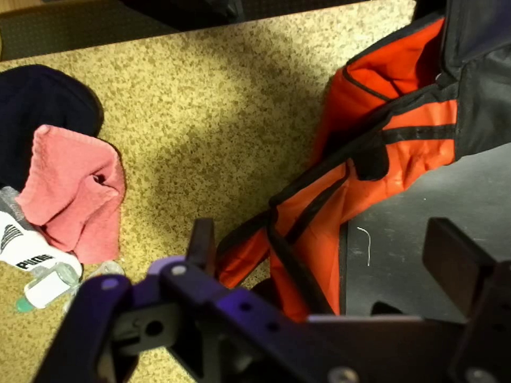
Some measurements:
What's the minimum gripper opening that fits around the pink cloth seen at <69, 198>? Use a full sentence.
Width-wise, the pink cloth seen at <69, 198> comes in at 11.2cm.

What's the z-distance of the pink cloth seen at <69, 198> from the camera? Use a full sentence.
The camera is separated from the pink cloth seen at <69, 198> by 46.8cm.

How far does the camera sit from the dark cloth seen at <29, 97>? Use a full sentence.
Looking through the camera, the dark cloth seen at <29, 97> is about 43.9cm away.

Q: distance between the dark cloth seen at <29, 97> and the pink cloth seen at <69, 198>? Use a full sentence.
Measured point to point, the dark cloth seen at <29, 97> and the pink cloth seen at <69, 198> are 12.2cm apart.

